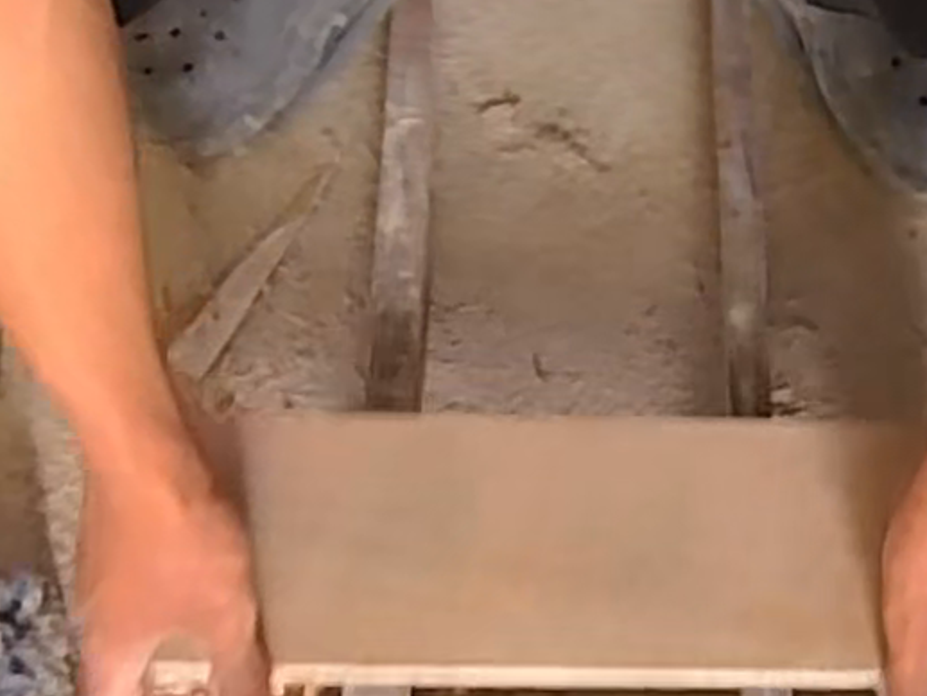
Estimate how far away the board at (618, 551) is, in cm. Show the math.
Edge pixels: (254, 547), (882, 547)
Actual size ~ 27.4 cm
Size in pixels = 882 - 254 = 628 px
Focal length ~ 1220 px
Distance = focal length * actual size / size in pixels = 1220 * 27.4 / 628 = 53.2 cm
